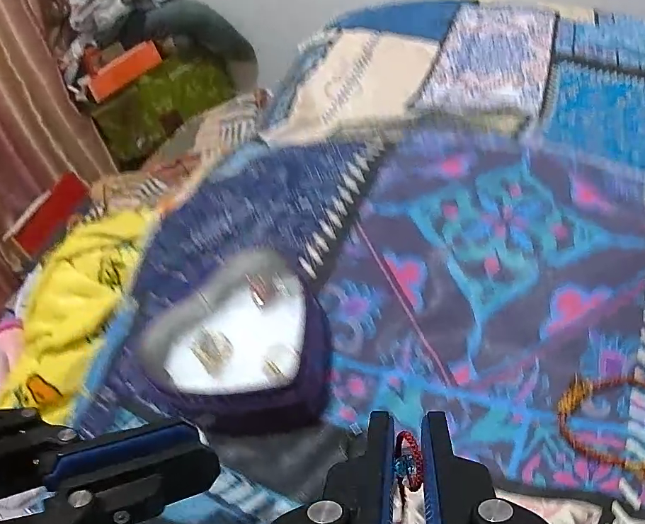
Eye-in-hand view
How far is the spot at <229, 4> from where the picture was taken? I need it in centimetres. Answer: 152.4
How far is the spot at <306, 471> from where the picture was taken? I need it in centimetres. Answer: 17.8
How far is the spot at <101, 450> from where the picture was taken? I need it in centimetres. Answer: 12.7
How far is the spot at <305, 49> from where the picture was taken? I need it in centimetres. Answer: 67.4
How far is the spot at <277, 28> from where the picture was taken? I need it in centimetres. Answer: 153.2
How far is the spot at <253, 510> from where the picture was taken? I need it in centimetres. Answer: 16.9
